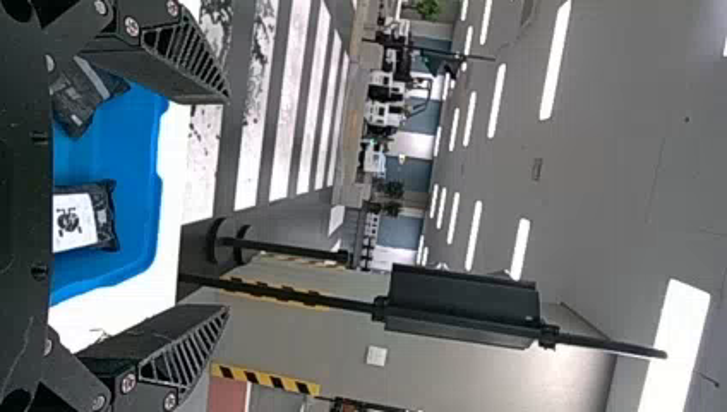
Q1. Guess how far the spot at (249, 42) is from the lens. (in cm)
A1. approx. 249.9 cm

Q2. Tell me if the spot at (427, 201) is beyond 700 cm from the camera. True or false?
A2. true

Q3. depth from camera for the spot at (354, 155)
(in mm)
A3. approx. 7640 mm

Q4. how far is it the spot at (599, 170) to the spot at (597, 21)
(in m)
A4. approx. 1.544 m

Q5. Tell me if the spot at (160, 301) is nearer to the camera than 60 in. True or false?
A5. true

